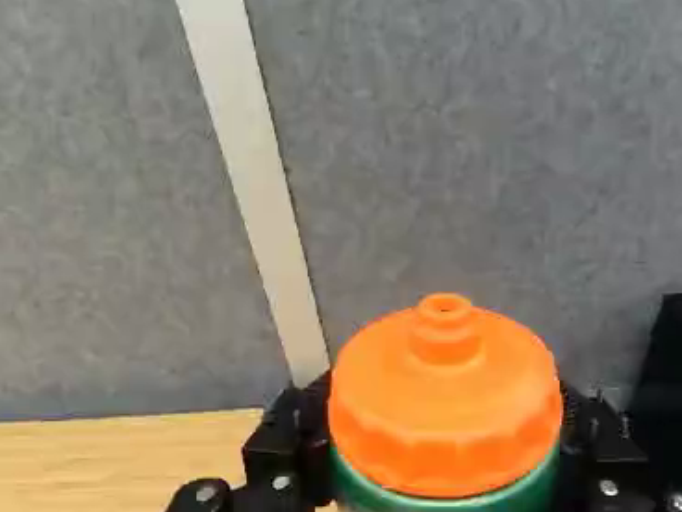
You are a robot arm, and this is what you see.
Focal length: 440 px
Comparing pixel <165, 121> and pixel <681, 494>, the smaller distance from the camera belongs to pixel <681, 494>.
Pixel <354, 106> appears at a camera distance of 336 mm.
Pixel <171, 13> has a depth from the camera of 325 mm.
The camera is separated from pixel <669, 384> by 336 mm.
